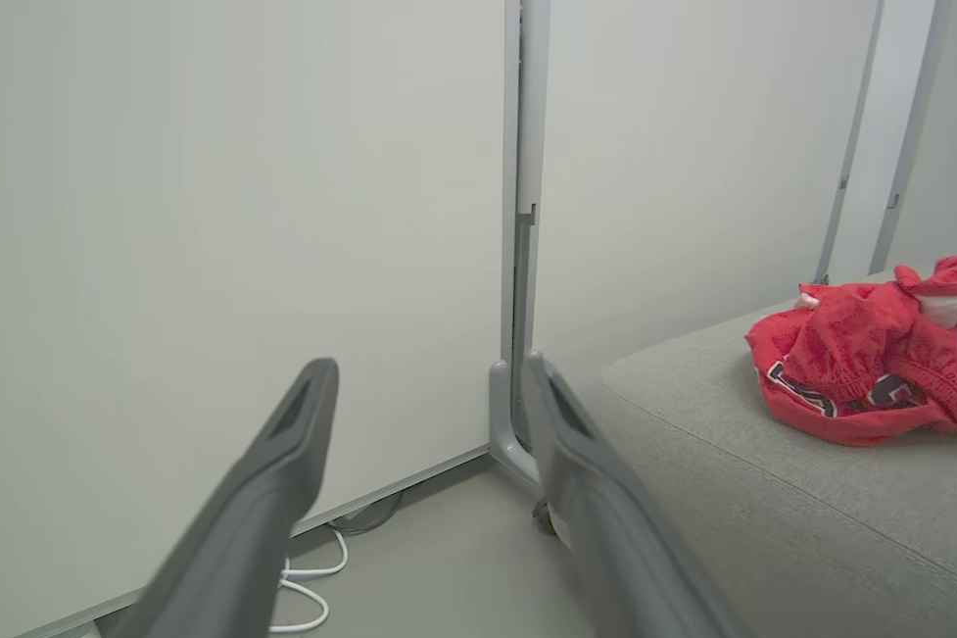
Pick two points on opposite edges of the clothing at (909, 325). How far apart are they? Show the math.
Actual size ~ 13.1 cm
Opposite edges: (904, 267), (920, 427)
Size in the image = sqrt((920 - 904)**2 + (427 - 267)**2) = 161 px
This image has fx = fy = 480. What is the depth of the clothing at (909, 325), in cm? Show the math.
Distance from the camera = focal length * actual size / size in the image = 480 * 13.1 / 161 = 39.1 cm
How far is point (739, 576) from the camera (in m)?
0.404
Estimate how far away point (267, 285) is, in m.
0.594
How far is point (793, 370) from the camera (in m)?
0.427
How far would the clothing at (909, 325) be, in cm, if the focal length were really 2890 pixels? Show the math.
Distance from the camera = focal length * actual size / size in the image = 2890 * 13.1 / 161 = 235.1 cm
